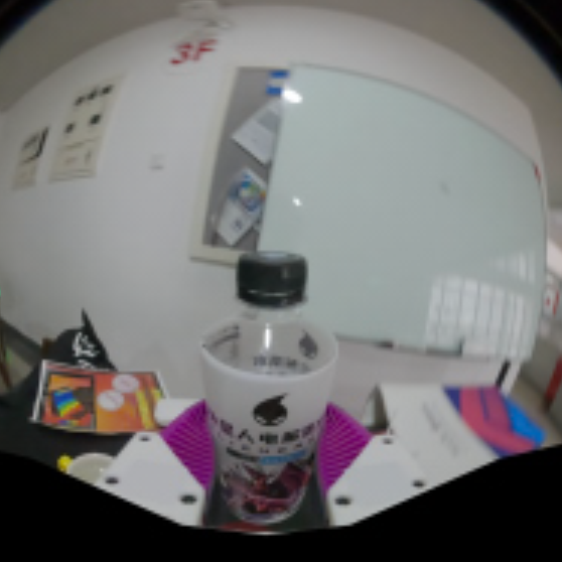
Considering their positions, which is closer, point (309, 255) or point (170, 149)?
point (309, 255)

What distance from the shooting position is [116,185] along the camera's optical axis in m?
1.136

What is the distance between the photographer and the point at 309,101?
2.293 feet

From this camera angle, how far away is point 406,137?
2.247 ft

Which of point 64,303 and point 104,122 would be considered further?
point 64,303

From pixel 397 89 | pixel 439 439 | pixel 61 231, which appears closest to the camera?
pixel 439 439

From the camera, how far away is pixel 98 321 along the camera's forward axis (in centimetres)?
126.1

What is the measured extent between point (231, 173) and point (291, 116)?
0.458m

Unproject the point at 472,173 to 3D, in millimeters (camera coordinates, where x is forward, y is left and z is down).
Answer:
(674, -677, -385)

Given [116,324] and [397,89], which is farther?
[116,324]

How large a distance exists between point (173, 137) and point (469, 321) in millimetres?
1471

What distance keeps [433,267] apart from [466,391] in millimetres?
377

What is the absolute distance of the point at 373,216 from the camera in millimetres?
700

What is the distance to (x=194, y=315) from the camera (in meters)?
1.214

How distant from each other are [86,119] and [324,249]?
1704 mm

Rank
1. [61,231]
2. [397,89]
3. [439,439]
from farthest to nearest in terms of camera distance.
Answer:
[61,231] → [397,89] → [439,439]

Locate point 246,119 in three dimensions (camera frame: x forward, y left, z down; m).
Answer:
(1.042, 0.148, -0.745)

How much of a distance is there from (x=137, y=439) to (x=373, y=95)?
99.9 centimetres

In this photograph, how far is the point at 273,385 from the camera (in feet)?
0.289

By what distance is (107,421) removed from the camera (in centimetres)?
33.1

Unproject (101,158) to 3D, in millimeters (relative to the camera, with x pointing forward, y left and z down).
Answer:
(1113, 1000, -717)

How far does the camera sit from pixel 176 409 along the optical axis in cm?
39.5

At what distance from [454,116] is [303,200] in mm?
733
